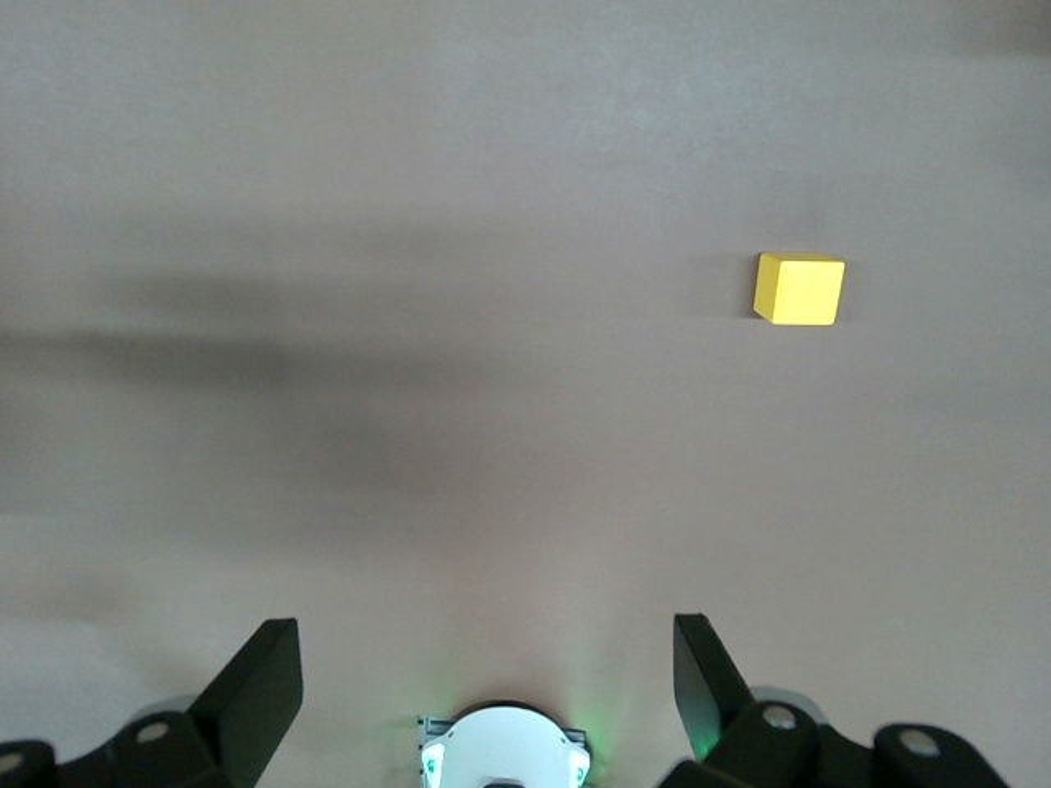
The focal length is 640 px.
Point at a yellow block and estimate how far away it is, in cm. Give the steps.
Position in the image: (797, 288)
Opposite edges: (758, 284), (838, 294)
Size in pixels = sqrt((838 - 758)^2 + (294 - 284)^2) = 81 px
Actual size: about 6.0 cm
Depth = focal length * actual size / size in pixels = 640 * 6.0 / 81 = 47.4 cm
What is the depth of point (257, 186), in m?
0.509
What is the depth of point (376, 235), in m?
0.522
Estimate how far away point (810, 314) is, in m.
0.495
